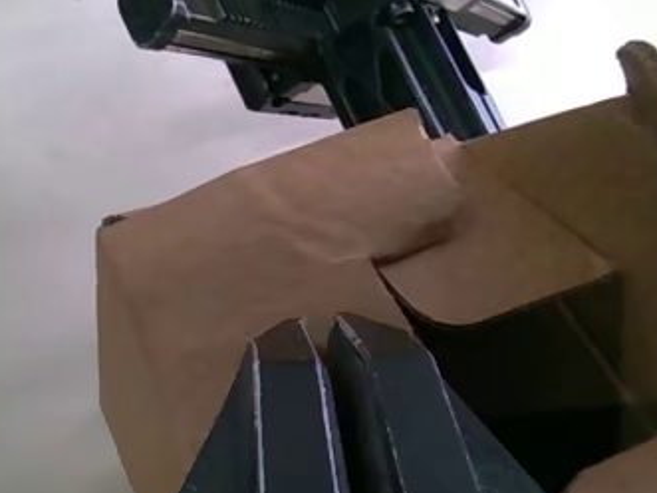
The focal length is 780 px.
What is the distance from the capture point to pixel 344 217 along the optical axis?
12.1cm

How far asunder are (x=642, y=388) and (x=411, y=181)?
0.150ft

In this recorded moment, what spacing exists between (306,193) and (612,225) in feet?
0.147

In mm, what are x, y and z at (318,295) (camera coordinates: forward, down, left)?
(112, 7, 2)

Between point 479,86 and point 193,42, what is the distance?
0.215 ft

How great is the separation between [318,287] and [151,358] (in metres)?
0.026

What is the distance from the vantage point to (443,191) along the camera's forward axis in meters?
0.126

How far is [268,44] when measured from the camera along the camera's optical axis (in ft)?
0.541

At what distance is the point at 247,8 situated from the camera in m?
0.157

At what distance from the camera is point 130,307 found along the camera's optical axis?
0.113 metres

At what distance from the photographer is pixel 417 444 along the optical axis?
6.8 cm

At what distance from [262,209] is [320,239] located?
0.012 meters

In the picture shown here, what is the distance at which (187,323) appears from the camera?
4.34 inches

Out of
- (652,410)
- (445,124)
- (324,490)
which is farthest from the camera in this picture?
(445,124)

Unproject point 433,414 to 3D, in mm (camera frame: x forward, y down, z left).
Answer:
(73, 16, -10)

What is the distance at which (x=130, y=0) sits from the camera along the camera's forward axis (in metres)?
0.144

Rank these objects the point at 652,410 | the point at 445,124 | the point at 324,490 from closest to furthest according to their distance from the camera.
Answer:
1. the point at 324,490
2. the point at 652,410
3. the point at 445,124

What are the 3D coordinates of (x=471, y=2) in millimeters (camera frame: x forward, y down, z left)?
(188, -55, -32)

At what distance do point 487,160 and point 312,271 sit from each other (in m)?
0.036

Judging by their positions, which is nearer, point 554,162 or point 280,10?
point 554,162

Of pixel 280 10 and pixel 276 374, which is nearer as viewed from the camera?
pixel 276 374

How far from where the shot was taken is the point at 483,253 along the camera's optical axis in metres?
0.118

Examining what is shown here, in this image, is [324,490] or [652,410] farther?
[652,410]
